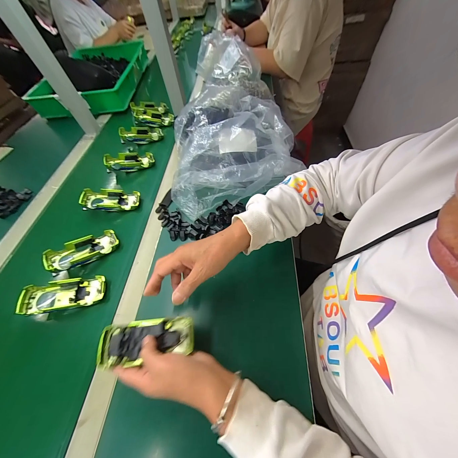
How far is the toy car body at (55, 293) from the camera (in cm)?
37.4
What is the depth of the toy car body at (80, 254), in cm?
42.4
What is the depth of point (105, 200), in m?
0.484
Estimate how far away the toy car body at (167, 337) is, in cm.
28.9
